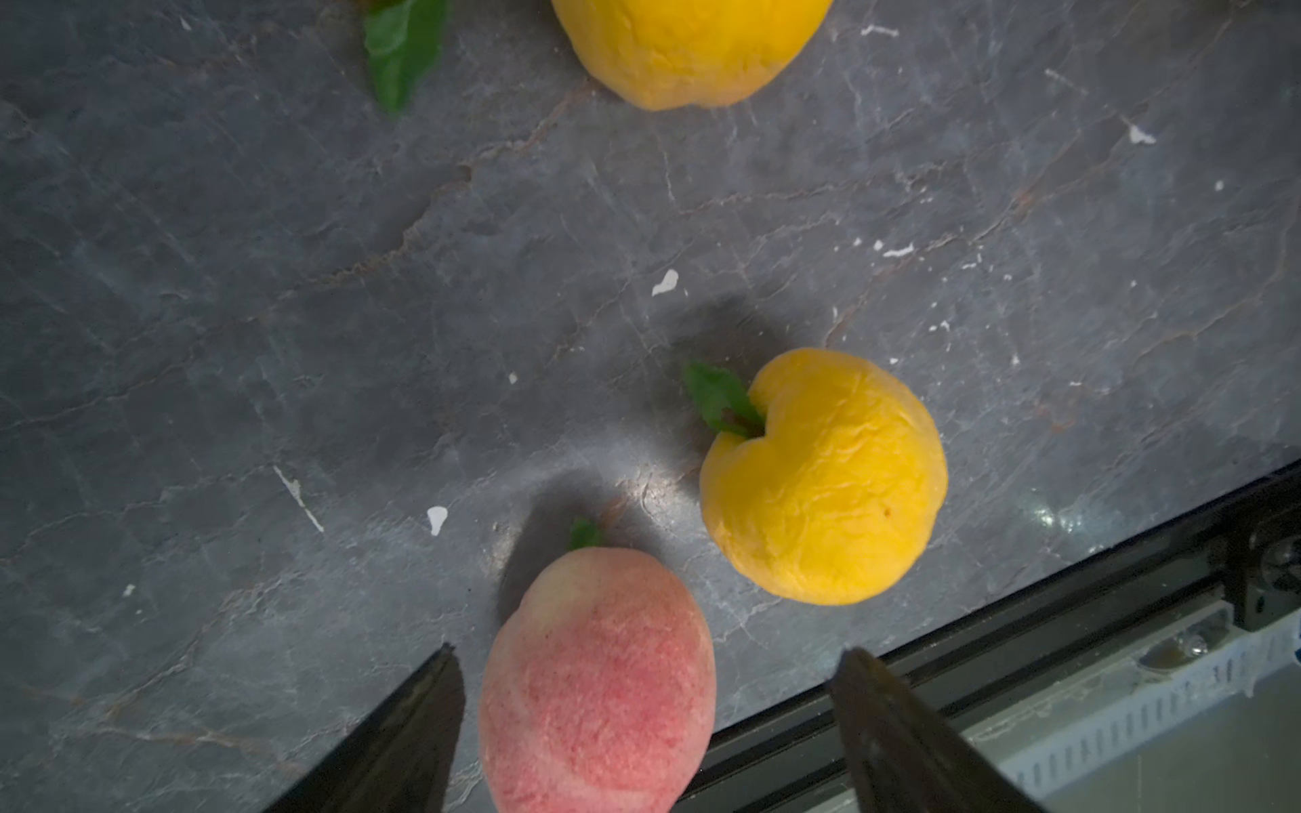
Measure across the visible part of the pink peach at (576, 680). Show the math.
Real size ≈ 7.0 cm
Edges: (484, 680), (715, 680)
Size in the image = 715 − 484 = 231 px
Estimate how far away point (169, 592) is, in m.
0.154
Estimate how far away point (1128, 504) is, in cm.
23.8
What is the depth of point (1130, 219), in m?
0.205
